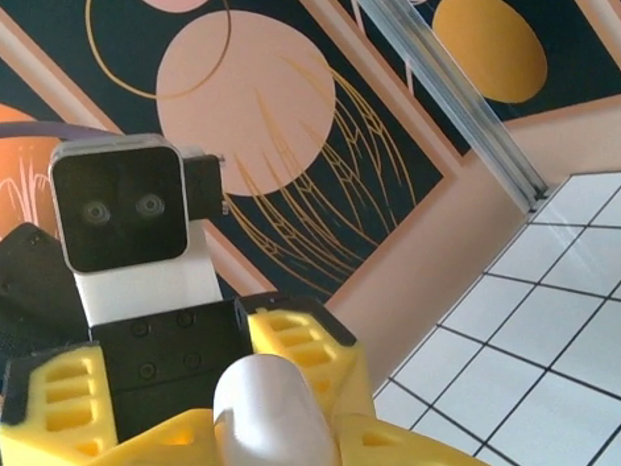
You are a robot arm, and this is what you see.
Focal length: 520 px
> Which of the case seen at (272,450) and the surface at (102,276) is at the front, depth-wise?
The case seen at (272,450)
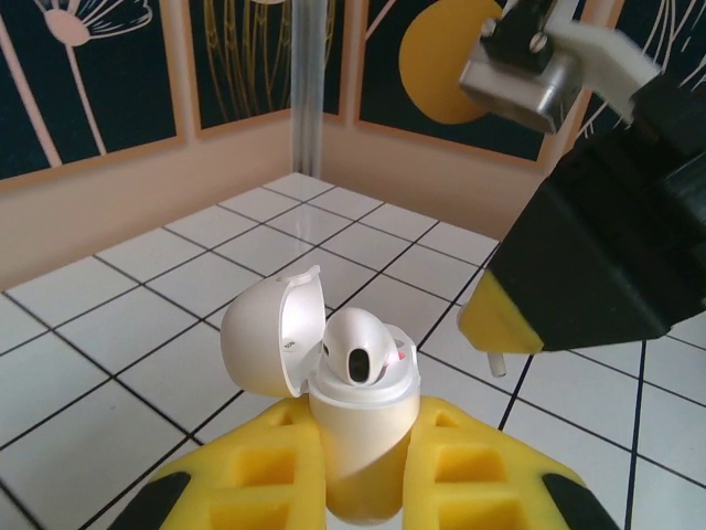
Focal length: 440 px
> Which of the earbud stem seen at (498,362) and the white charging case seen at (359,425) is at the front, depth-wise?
The white charging case
